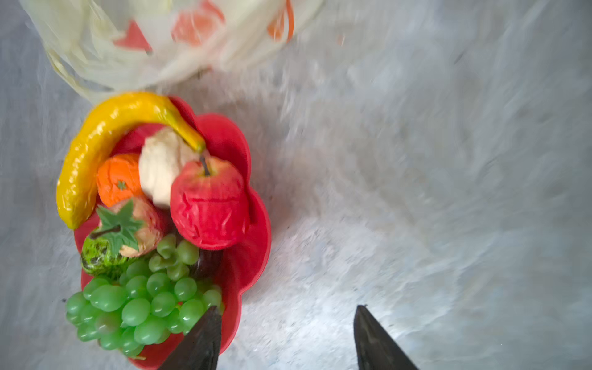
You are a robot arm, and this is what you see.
State the lateral offset of the glossy yellow toy banana at (96, 134) with respect to the gripper tips. (Unit: millimeters)
=> 193 millimetres to the left
How much does the wrist need to advance for the fingertips to be even with the glossy yellow toy banana at (96, 134)? (Unit: millimeters)
=> Around 146 millimetres
Am I supposed to move up or down in my camera frame to point at the glossy yellow toy banana at (96, 134)?
=> Up
